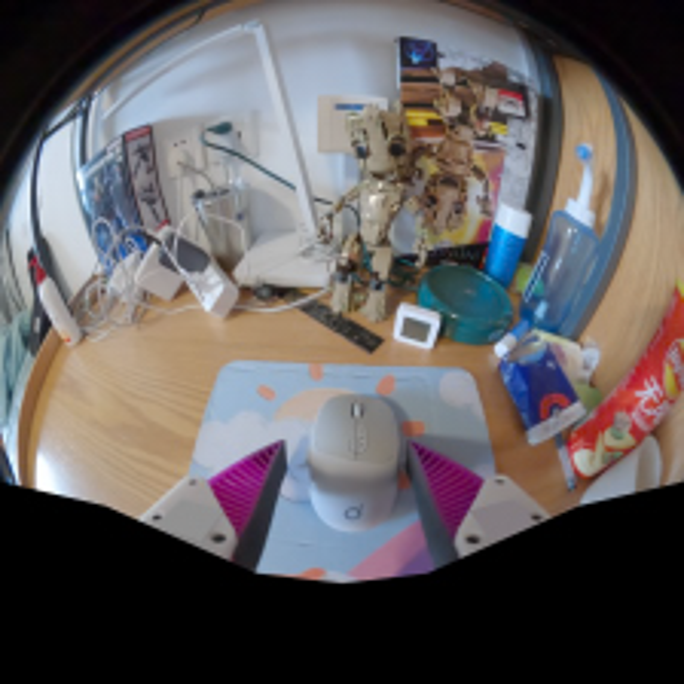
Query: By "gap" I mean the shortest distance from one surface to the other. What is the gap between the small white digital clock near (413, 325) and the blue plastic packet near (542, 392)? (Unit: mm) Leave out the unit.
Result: 74
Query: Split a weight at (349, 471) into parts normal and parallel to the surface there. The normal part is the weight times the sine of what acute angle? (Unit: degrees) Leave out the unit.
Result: 74
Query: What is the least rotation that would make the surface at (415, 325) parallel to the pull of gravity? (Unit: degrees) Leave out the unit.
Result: 1
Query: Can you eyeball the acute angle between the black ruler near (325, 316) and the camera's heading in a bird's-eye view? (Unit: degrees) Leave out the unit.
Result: 48
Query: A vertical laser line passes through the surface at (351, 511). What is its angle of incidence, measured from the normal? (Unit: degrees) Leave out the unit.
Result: 50
